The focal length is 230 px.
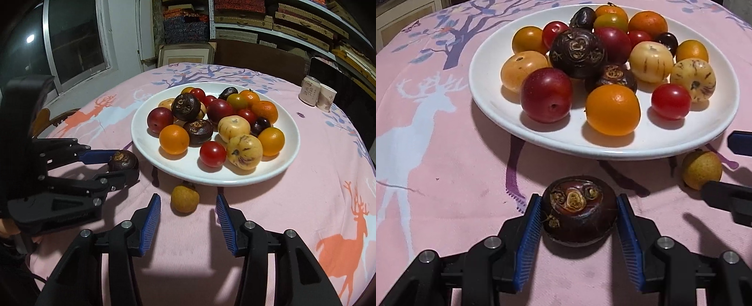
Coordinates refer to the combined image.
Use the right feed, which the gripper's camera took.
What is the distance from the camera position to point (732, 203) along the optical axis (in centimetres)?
9.0

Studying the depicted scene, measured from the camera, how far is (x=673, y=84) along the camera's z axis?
151 mm

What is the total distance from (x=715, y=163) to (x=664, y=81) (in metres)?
0.09

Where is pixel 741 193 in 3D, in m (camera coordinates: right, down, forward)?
(0.088, 0.022, 0.086)

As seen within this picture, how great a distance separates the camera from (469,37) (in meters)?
0.30

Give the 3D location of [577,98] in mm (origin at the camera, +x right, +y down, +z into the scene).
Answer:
(11, -45, 184)

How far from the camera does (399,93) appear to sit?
21.5 cm

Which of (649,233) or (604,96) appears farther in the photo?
(604,96)

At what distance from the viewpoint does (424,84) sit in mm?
229

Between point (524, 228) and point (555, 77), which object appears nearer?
point (524, 228)

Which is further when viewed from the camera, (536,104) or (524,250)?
(536,104)

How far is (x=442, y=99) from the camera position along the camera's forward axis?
209 millimetres

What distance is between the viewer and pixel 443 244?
0.12 m

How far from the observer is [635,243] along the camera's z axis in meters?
0.08

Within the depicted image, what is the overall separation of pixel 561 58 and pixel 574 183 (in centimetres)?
9.2

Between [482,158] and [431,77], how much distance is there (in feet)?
0.56

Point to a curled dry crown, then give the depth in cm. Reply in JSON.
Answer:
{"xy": [576, 199], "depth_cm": 10.9}

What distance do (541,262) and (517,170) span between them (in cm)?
6.6
